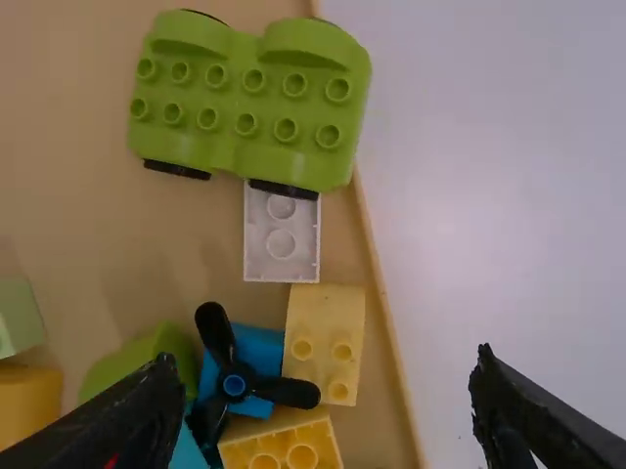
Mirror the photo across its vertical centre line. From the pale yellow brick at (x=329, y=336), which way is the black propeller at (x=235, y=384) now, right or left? Right.
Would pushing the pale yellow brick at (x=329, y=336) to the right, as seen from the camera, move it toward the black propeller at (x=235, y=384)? No.
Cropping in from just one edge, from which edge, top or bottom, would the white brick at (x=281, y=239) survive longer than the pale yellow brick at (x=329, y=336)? Bottom.
